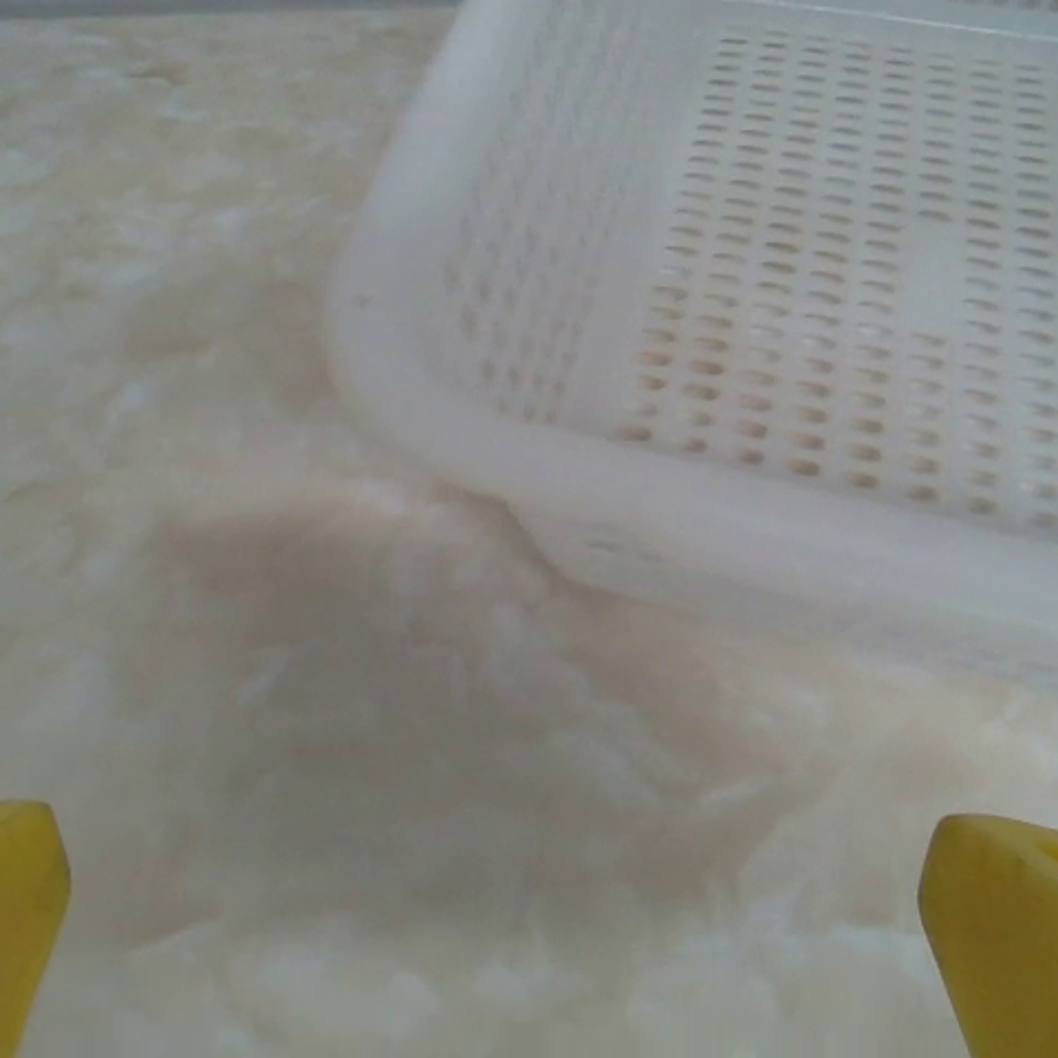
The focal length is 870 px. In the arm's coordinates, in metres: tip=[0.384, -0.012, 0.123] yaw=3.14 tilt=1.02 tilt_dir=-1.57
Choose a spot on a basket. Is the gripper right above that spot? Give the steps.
Basket: at (801, 307)
Where the gripper would land: (489, 965)
Error right in the image ~ 0.097 m
Error up in the image ~ 0.185 m
Image right, in the arm's axes = (cos(yaw), sin(yaw)) = (cos(3.14), sin(3.14)) = (-1.000, 0.002)
Image up, in the arm's axes = (-sin(yaw), cos(yaw)) = (-0.002, -1.000)
Move = error right * image right + error up * image up = 0.097 * (-1.000, 0.002) + 0.185 * (-0.002, -1.000) = (-0.097, -0.185) m
Target = tip + move = (0.384, -0.012) + (-0.097, -0.185) = (0.287, -0.197) m
Distance to move = sqrt((-0.097)**2 + (-0.185)**2) = 0.209 m
Lined up (within 0.02 m)? 0.209 >= 0.02, so no
